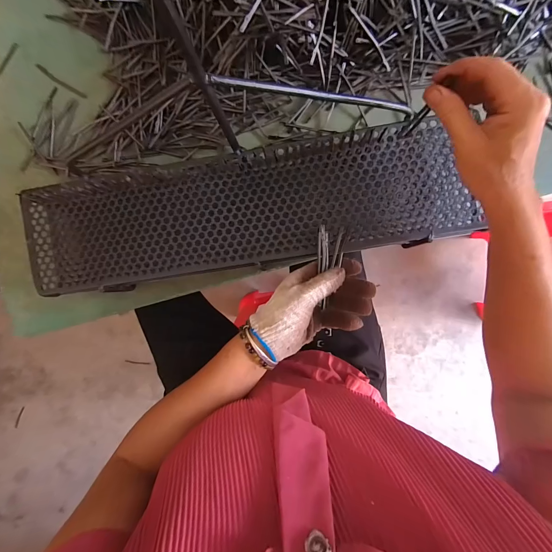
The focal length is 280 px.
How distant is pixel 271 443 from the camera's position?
25.5cm

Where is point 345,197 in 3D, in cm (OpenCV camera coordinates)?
(8.7, -9.8, 35.3)

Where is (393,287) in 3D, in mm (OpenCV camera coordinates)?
(431, 42, 1037)

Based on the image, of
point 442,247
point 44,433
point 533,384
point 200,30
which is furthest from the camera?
point 44,433

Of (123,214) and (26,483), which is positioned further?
(26,483)

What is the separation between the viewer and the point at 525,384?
0.284 meters

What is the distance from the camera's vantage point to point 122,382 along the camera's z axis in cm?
113.8

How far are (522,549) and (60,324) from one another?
60.7 cm

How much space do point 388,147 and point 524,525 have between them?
358 mm

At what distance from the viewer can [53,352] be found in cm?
117.2

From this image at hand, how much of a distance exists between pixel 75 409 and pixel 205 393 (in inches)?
46.38

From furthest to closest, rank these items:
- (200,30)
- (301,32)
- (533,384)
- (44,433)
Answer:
(44,433) > (200,30) > (301,32) > (533,384)

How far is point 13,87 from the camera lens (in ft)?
1.520

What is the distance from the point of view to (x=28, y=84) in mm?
458

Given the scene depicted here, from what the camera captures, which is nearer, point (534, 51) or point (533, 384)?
point (533, 384)

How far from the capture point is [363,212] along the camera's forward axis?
35.1cm

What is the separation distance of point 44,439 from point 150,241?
53.25 inches

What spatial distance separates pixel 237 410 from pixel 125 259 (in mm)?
241

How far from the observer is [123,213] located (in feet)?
1.226

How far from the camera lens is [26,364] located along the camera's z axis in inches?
46.62

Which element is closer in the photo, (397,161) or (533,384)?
(533,384)

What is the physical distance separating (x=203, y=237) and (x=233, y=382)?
0.181 m

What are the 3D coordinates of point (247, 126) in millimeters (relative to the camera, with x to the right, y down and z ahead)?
(-44, -234, 443)
